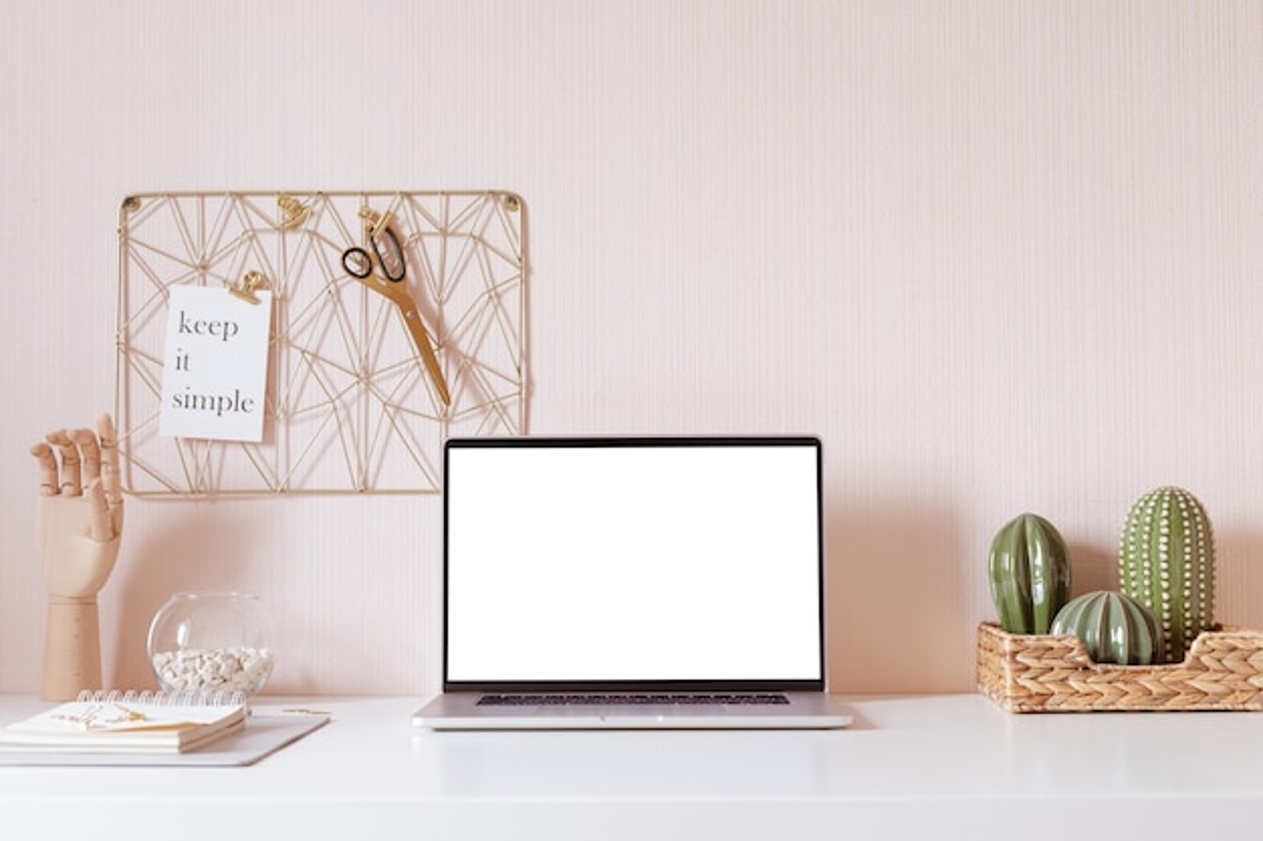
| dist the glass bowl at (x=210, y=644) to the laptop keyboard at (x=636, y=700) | 0.40 m |
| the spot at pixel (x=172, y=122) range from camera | 2.01 m |
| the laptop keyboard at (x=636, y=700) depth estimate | 1.81 m |
